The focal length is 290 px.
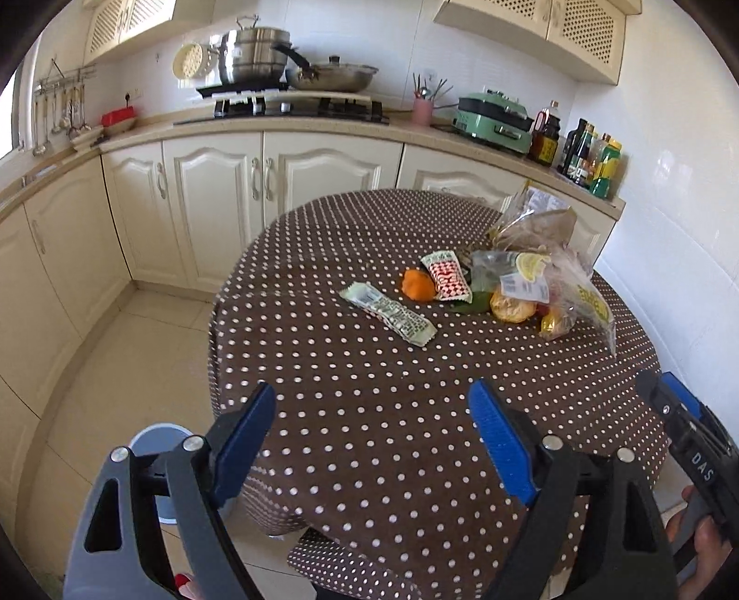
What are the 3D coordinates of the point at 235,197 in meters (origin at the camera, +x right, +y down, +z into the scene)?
(-0.439, -0.339, 0.827)

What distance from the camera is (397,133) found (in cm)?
67.9

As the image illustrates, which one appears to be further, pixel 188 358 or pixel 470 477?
pixel 188 358

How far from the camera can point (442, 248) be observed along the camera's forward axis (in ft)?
1.127

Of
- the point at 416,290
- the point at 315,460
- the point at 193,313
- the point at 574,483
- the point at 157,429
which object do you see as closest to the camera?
the point at 574,483

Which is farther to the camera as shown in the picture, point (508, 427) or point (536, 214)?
point (536, 214)

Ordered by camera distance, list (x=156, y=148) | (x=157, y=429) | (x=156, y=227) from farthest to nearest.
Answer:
1. (x=156, y=227)
2. (x=156, y=148)
3. (x=157, y=429)

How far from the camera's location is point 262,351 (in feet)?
0.619

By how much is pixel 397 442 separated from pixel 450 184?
771 millimetres

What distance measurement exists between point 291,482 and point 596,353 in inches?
12.26

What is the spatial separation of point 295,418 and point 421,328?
0.395 ft

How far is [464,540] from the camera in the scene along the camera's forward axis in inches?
4.26

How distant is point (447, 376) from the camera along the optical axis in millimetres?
194

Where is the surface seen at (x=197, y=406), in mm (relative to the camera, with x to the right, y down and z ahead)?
(-584, 356, 795)

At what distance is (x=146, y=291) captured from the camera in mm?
1153

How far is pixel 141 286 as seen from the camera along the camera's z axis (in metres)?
1.137

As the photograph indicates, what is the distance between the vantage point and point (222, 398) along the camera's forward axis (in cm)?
16.0

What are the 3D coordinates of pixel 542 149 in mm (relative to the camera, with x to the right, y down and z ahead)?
(669, -591, 848)

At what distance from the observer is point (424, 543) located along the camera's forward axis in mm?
107

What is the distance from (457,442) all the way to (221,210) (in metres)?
0.987

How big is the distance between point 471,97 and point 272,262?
0.931 metres

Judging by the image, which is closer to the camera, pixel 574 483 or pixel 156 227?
pixel 574 483

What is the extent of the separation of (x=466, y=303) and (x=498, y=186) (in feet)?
2.189
